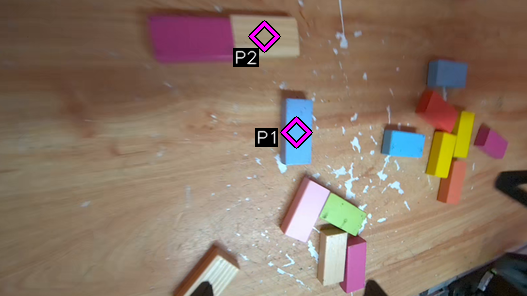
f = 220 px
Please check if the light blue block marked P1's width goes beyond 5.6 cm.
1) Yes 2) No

2

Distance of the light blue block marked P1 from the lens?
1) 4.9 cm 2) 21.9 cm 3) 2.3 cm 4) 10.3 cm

2

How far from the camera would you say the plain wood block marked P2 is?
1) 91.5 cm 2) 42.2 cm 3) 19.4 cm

3

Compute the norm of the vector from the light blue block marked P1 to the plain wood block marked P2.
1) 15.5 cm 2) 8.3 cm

2

